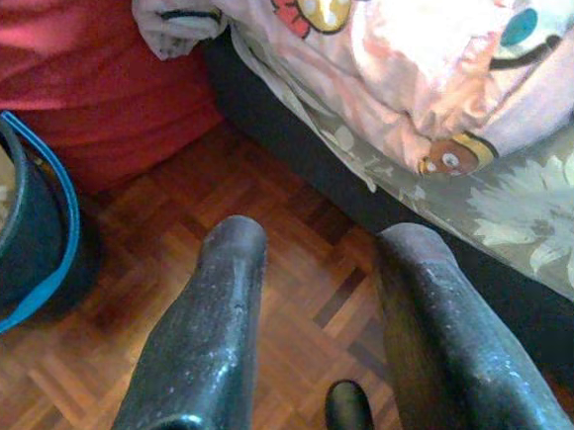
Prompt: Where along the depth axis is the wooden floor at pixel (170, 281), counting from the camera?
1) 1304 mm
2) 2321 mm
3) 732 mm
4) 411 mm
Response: 3) 732 mm

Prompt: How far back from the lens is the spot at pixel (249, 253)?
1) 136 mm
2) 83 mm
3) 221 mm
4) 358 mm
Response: 2) 83 mm

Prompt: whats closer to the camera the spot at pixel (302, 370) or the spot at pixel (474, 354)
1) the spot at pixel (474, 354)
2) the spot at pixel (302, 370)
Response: 1) the spot at pixel (474, 354)

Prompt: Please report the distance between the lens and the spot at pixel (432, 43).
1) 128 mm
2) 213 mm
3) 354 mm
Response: 3) 354 mm

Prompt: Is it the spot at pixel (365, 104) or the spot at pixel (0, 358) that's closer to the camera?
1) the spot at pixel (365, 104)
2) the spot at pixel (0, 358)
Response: 1) the spot at pixel (365, 104)

